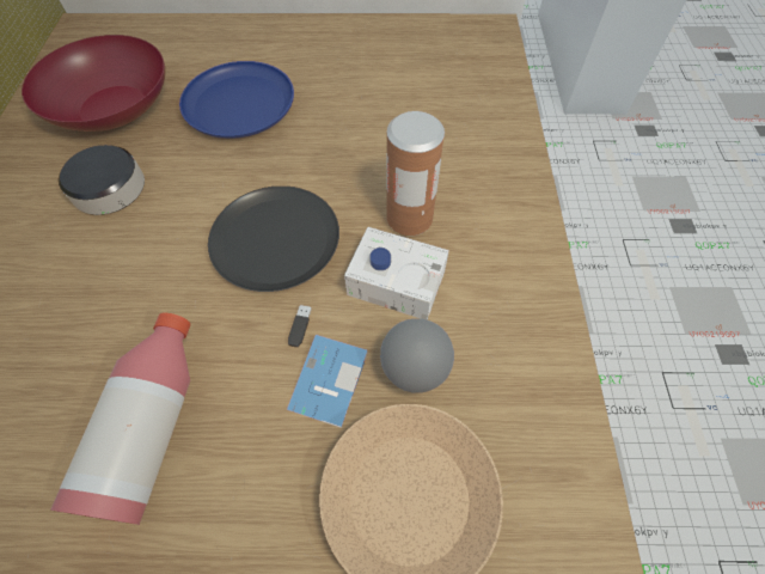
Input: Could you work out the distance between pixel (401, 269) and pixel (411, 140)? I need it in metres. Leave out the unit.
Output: 0.124
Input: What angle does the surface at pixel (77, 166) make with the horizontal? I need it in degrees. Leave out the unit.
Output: 0
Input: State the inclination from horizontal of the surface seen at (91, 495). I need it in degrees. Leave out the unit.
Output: 13
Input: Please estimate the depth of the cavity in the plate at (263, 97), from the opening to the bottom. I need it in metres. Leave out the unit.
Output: 0.013
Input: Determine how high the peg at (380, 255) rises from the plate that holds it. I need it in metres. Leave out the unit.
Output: 0.011
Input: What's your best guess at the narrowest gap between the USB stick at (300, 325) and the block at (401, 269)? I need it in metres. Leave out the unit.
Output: 0.040
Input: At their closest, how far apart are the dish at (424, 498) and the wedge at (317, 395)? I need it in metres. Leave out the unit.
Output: 0.027
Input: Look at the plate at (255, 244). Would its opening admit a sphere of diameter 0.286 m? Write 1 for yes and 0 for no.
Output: 0
